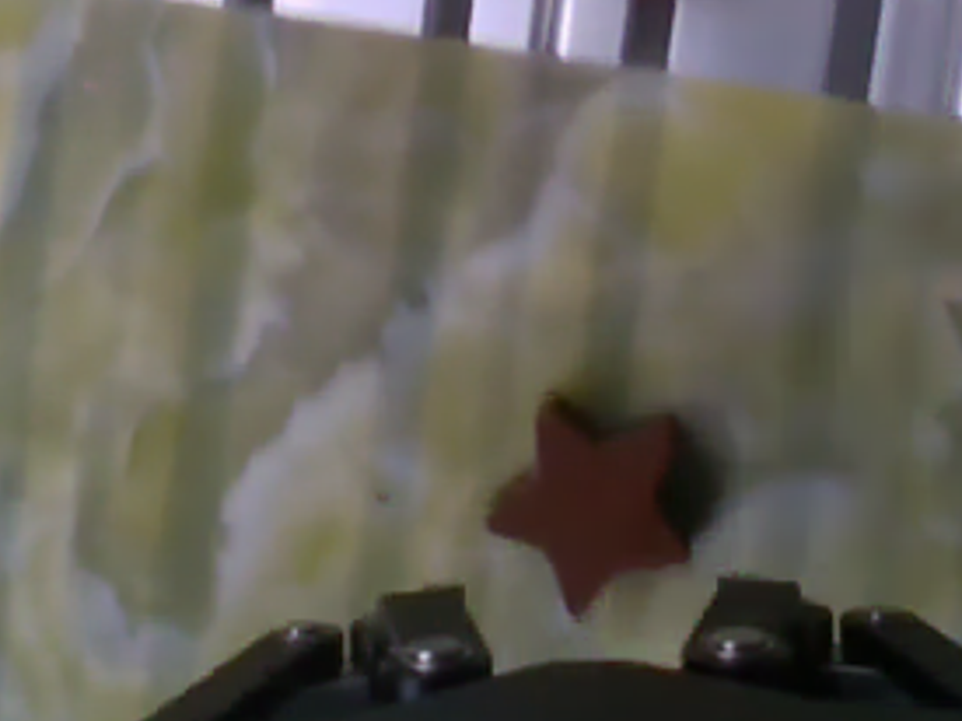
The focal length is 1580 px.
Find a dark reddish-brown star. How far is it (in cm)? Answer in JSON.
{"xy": [578, 505], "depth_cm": 30.0}
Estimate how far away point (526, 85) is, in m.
0.308
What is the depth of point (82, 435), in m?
0.319
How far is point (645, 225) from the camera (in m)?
0.309
